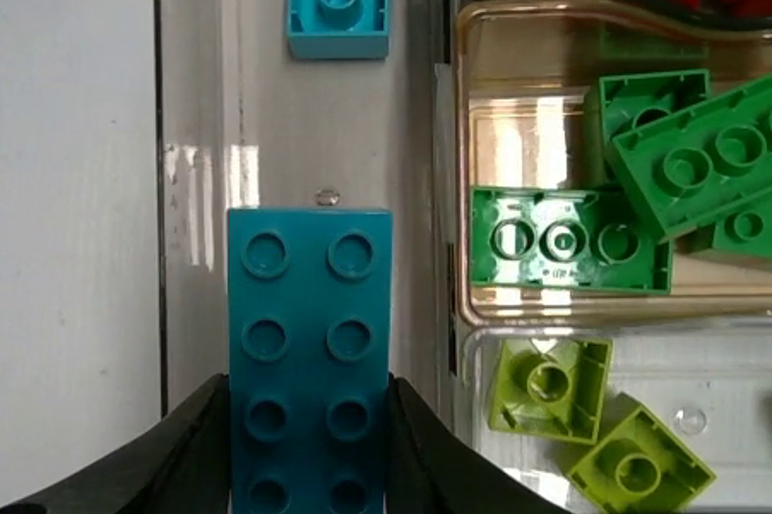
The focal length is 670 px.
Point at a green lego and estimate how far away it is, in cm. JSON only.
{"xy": [736, 149], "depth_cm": 18.8}
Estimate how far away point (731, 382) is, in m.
0.219
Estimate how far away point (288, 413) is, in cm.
13.6
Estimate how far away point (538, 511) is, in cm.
7.8
